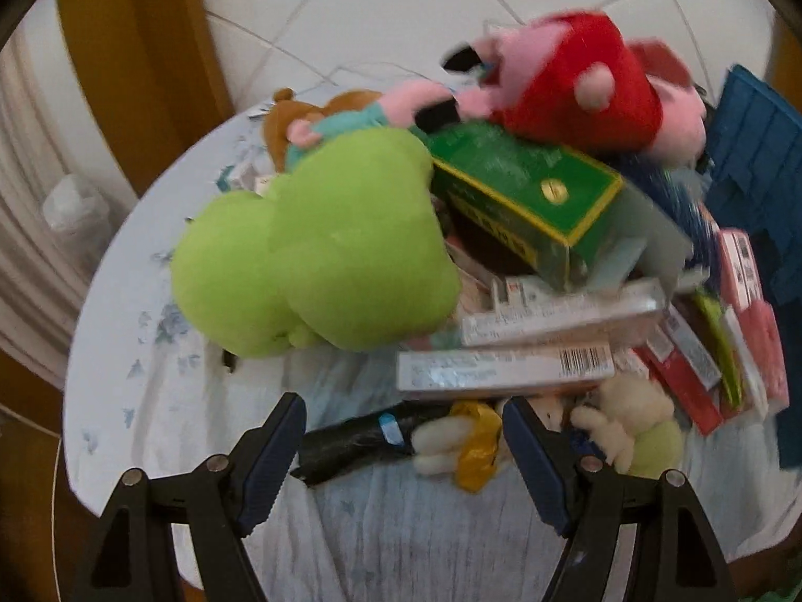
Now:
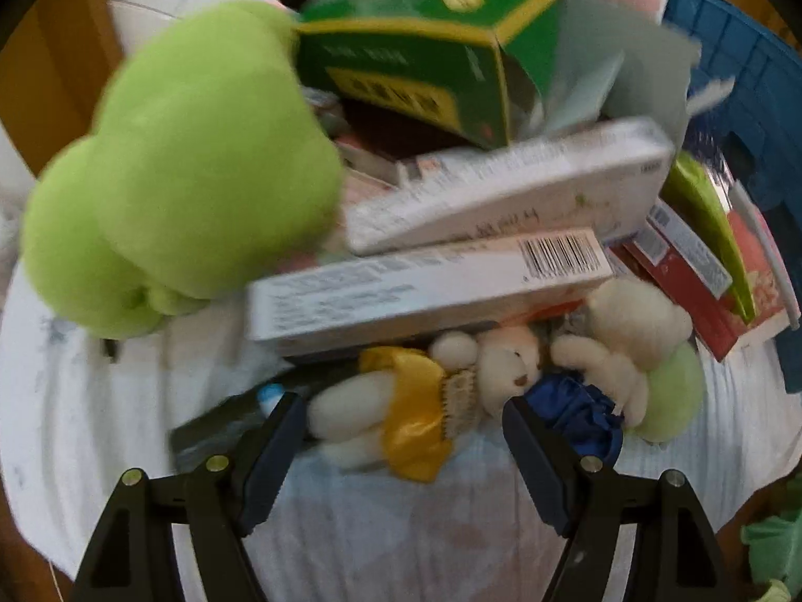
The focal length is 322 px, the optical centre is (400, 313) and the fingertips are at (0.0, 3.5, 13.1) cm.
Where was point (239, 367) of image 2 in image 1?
[352, 395]
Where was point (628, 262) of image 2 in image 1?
[642, 357]
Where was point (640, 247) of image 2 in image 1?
[651, 347]
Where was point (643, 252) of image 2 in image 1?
[653, 351]
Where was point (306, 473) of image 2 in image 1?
[395, 475]
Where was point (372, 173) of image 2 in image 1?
[469, 271]
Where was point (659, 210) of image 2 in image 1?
[672, 317]
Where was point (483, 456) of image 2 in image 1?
[515, 480]
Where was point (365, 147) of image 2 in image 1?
[467, 250]
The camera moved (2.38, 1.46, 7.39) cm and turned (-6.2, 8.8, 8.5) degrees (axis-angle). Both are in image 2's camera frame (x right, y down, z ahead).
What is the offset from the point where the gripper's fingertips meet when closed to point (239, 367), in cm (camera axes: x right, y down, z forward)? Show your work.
Same point in image 1: (352, 395)
Lens distortion: too large to triangulate
Estimated depth ≈ 15.9 cm
Right of the camera ≈ -8.9 cm
Down from the camera ≈ 3.0 cm
Offset = (right, down, depth) − fingertips = (-8.9, 3.0, 15.9) − (0.0, 3.5, 13.1) = (-8.9, -0.5, 2.8) cm
Between the fingers? no
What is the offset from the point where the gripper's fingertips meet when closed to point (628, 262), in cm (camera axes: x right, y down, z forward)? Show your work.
Same point in image 1: (642, 357)
Lens distortion: too large to triangulate
Estimated depth ≈ 15.4 cm
Right of the camera ≈ 13.5 cm
Down from the camera ≈ -3.0 cm
Offset = (right, down, depth) − fingertips = (13.5, -3.0, 15.4) − (0.0, 3.5, 13.1) = (13.5, -6.5, 2.3) cm
Between the fingers? no
